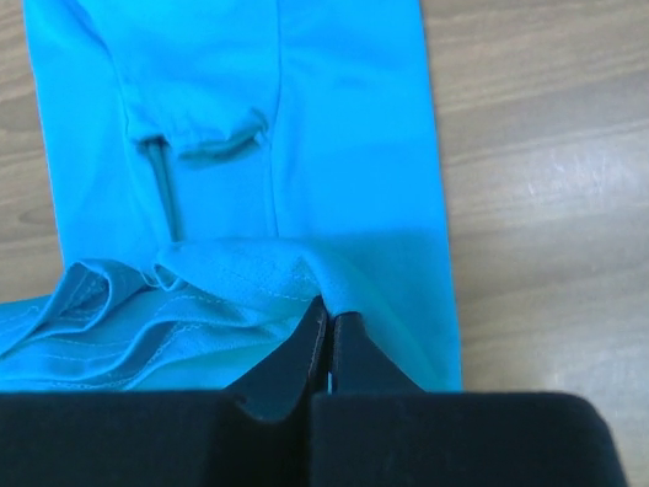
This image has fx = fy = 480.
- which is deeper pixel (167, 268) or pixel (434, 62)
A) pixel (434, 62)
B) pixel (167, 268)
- A
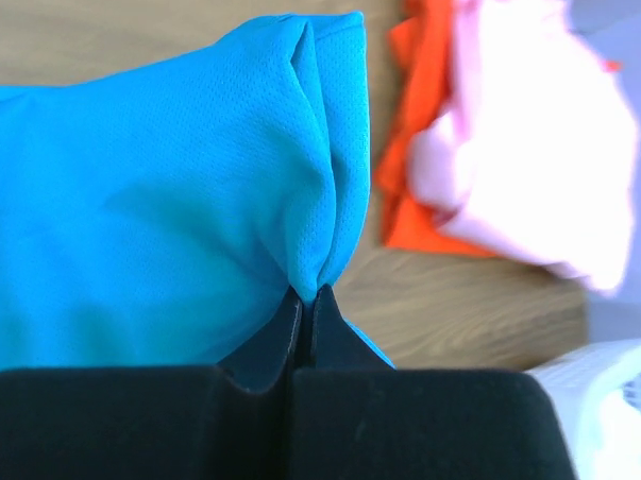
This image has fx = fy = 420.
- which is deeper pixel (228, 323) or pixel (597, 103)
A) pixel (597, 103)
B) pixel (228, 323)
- A
